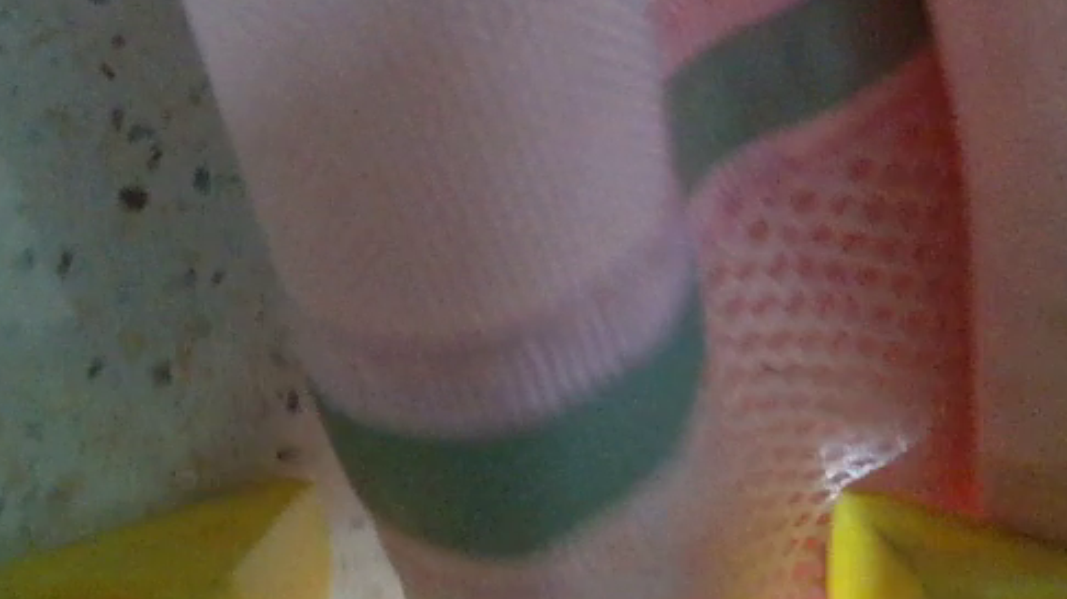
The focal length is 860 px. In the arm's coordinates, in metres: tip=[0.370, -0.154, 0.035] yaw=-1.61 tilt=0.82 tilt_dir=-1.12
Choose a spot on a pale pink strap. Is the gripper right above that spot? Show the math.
Pale pink strap: at (453, 137)
Spot straight below the gripper: (573, 536)
Error right in the picture ≈ -0.022 m
Error up in the picture ≈ 0.043 m
Picture right, in the arm's axes = (cos(yaw), sin(yaw)) = (cos(-1.61), sin(-1.61)) = (-0.039, -0.999)
Picture up, in the arm's axes = (-sin(yaw), cos(yaw)) = (0.999, -0.039)
Move = error right × picture right + error up × picture up = -0.022 × (-0.039, -0.999) + 0.043 × (0.999, -0.039) = (0.044, 0.020) m
New position = tip + move = (0.370, -0.154) + (0.044, 0.020) = (0.414, -0.134) m
Distance to move = √(0.044² + 0.020²) = 0.048 m
Lined up (within 0.02 m)? 0.048 ≥ 0.02, so no
